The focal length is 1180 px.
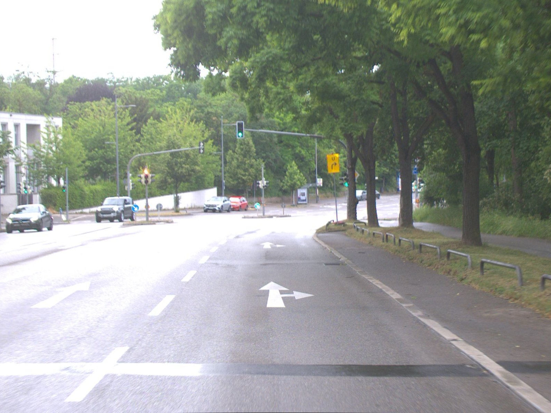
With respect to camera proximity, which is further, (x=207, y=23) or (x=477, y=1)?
(x=207, y=23)

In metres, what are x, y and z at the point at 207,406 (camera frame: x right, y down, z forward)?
(-0.52, 1.51, 8.95)

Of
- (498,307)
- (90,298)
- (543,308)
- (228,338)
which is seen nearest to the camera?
(228,338)

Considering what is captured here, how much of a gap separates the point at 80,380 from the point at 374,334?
4.54m

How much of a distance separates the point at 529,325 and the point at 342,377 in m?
4.35

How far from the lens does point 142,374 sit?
10381 mm

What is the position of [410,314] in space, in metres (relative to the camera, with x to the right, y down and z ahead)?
(1.82, 1.45, 15.95)

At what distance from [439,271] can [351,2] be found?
10285 mm

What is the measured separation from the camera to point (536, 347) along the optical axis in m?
12.1

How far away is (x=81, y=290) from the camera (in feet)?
66.4

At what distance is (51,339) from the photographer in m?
13.1

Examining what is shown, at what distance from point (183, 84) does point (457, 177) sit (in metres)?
31.4

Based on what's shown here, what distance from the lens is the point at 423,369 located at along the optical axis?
1096 cm

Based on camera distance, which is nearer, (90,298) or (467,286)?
(90,298)

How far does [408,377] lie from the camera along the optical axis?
1059cm

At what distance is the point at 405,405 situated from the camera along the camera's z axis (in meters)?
9.10

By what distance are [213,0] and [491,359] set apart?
40.4 ft

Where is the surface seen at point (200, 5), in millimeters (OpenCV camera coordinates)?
(-1409, -3751, 22107)

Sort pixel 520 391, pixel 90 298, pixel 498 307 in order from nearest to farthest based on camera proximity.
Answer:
pixel 520 391, pixel 498 307, pixel 90 298

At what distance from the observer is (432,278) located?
74.3 ft

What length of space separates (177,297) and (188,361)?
735cm

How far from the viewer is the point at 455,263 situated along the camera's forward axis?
79.6 ft
